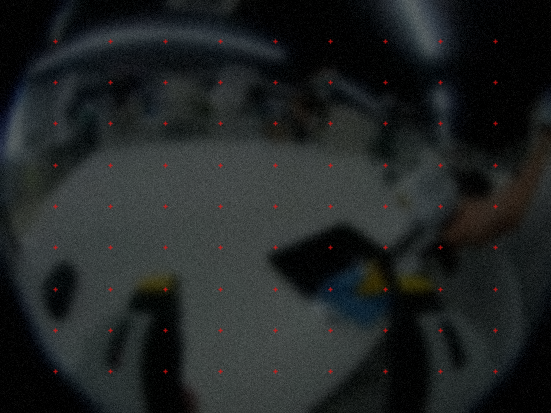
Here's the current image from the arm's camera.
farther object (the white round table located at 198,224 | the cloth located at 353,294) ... The white round table.
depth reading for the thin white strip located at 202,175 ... 571mm.
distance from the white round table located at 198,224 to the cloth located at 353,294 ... 307mm.
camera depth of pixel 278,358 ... 149mm.
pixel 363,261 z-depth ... 314mm.
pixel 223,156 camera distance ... 846mm.
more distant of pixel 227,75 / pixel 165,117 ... Pixel 227,75.
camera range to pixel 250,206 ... 448mm.
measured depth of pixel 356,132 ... 1402mm.
